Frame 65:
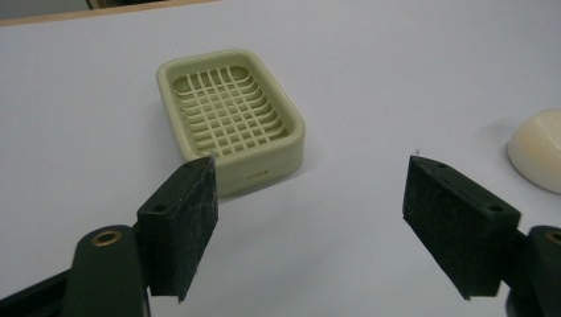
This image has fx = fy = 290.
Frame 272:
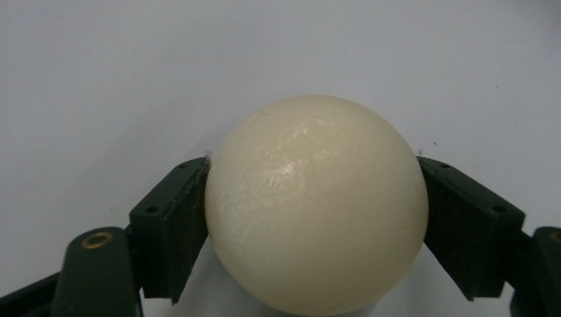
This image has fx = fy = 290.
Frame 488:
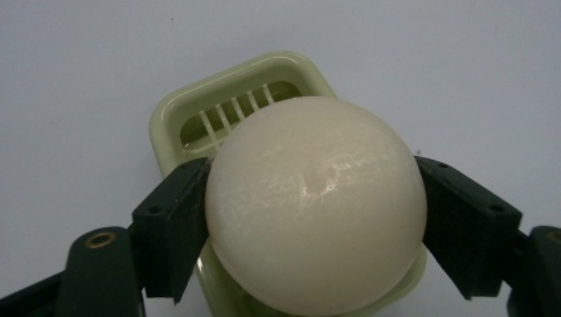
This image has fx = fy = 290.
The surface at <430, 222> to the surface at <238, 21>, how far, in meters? Approximately 0.171 m
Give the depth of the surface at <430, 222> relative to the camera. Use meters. Approximately 0.085 m
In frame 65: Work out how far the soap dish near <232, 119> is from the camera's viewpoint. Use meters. Approximately 0.217 m
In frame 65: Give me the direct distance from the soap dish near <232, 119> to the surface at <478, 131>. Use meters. Approximately 0.212 m
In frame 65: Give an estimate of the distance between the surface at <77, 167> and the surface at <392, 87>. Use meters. Approximately 0.277 m
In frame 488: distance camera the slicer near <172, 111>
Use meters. Approximately 0.134 m
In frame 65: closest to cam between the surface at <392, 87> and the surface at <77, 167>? The surface at <77, 167>
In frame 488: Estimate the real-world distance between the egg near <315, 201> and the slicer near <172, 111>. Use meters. Approximately 0.092 m
